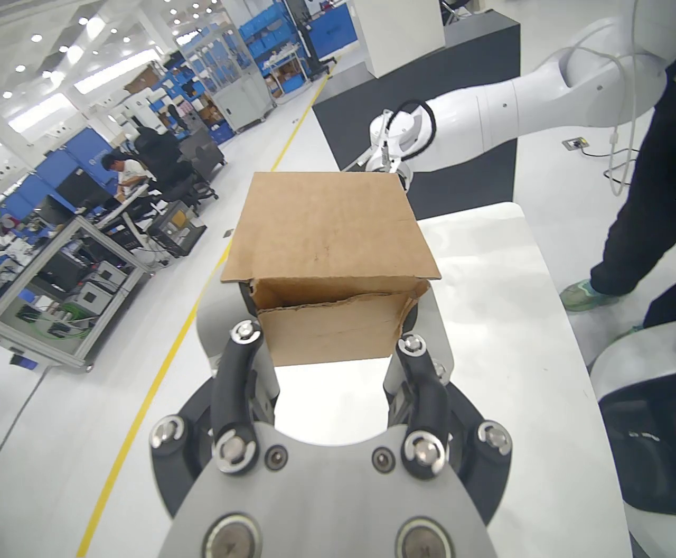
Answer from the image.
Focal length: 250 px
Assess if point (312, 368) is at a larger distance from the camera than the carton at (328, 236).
Yep.

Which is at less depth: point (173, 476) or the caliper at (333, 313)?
No caliper in view, so I can't say.

